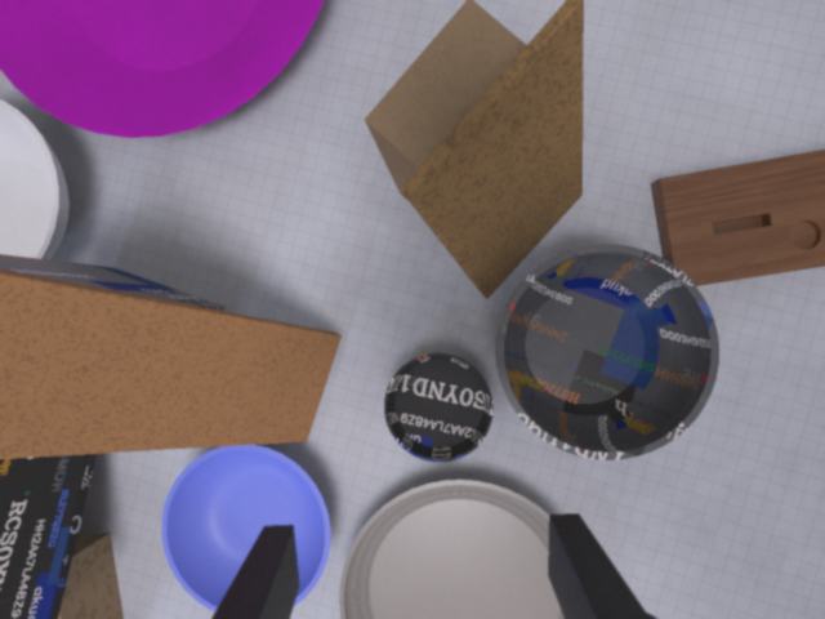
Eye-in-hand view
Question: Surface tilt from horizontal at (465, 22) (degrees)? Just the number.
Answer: 0

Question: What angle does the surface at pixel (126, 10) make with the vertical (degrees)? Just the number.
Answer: 90

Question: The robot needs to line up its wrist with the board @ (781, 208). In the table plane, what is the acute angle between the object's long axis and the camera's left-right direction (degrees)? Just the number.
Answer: 9

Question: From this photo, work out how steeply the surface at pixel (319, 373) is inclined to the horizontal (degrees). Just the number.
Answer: 56

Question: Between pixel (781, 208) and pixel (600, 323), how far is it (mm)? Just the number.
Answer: 104

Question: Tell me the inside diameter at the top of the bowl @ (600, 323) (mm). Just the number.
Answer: 90

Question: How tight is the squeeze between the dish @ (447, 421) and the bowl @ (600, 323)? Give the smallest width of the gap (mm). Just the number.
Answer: 11

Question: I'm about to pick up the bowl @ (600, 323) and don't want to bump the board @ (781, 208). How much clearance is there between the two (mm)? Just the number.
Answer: 13

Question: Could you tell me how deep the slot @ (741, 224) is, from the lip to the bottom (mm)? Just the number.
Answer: 7

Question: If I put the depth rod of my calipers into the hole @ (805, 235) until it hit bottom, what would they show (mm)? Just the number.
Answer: 3

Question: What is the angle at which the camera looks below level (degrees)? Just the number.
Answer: 85

